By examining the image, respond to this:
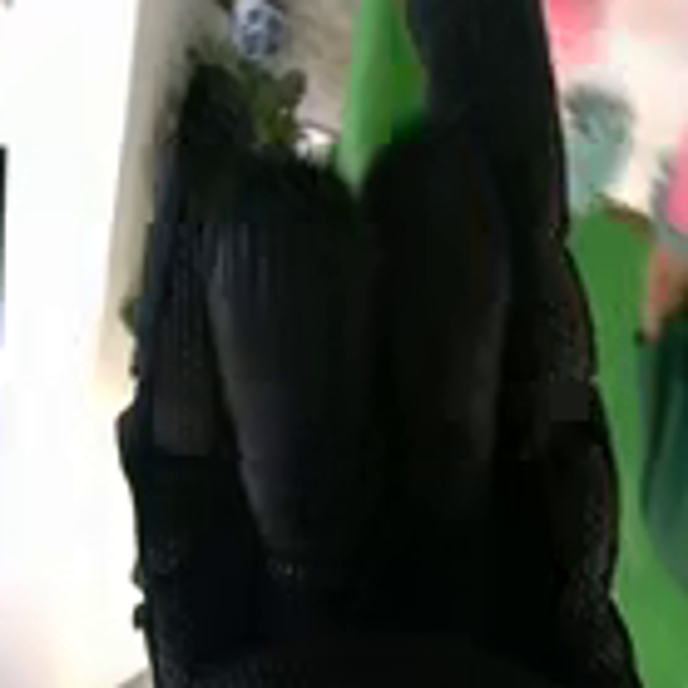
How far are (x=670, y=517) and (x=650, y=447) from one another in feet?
0.24

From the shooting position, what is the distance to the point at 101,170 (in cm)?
279.0

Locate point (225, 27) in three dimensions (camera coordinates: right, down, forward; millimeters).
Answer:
(-656, -997, 3242)

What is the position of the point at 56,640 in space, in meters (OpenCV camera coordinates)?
(-1.407, 0.828, 2.860)

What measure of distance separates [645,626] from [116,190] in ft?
8.20

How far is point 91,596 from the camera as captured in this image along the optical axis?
298.3 centimetres

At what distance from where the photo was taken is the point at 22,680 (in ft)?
9.58

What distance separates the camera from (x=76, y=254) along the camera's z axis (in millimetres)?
2823

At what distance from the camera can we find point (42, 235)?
2.87 meters

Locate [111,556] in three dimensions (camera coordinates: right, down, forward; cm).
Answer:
(-122.7, 64.0, 307.0)

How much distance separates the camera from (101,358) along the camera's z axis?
9.336 feet

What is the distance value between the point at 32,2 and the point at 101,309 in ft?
3.03

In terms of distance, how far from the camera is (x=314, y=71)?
3304 millimetres

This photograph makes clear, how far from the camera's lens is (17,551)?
2.92m

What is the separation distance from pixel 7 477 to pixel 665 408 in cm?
302.3

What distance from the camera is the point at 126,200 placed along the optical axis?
9.320 feet
